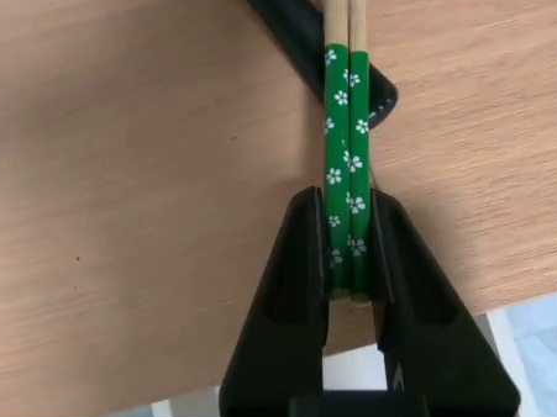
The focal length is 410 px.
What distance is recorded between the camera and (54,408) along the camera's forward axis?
0.424 feet

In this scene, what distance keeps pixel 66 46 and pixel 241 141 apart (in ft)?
0.255

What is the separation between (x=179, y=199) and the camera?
0.136m

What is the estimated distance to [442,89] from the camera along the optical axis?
0.422ft

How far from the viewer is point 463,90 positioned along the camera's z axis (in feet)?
0.418

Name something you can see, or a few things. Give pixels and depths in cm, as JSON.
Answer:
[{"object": "chopsticks", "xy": [339, 151], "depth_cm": 11.5}, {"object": "black handle", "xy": [290, 26], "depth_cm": 13.5}]

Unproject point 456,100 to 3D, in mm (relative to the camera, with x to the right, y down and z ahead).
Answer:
(58, -35, 127)

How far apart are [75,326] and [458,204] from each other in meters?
0.127

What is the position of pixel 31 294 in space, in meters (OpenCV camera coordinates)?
(-0.080, 0.028, 0.138)

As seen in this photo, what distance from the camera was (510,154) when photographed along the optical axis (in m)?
0.121

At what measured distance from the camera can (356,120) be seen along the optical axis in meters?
0.119

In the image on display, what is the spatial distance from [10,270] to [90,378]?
4.5 centimetres

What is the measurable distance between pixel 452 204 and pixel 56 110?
140 mm

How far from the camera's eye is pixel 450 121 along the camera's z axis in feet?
0.415

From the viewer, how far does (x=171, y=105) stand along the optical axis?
5.63 inches
